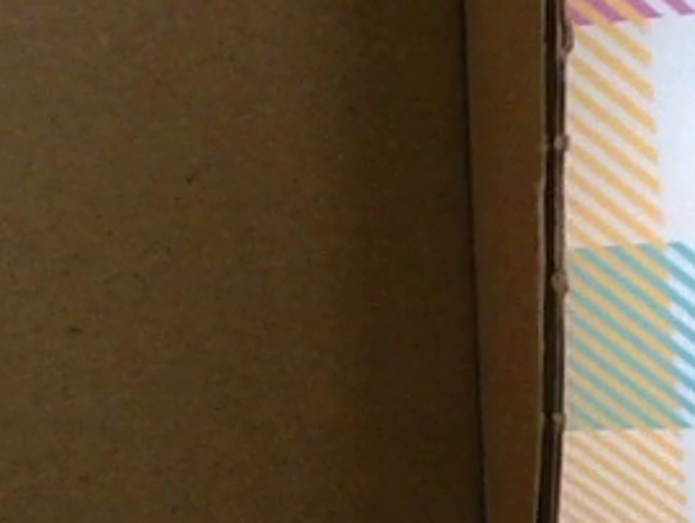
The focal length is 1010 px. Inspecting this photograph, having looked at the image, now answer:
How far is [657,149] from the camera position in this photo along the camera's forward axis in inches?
14.55

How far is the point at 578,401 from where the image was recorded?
16.78 inches

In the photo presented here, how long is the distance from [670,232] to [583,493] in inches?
5.35

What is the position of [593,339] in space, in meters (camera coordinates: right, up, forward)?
(0.103, -0.033, 0.411)

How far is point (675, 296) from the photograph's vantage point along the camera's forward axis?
39.1 cm

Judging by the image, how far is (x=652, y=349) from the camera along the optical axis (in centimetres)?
40.5

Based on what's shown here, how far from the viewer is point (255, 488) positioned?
0.139m

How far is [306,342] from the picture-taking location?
139mm

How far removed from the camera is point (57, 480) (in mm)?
140

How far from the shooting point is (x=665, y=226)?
1.251ft

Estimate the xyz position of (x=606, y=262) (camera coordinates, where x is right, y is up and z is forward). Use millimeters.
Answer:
(104, 0, 396)

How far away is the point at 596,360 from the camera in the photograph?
1.362ft

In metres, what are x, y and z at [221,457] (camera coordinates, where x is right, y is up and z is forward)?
(-0.017, -0.027, 0.140)
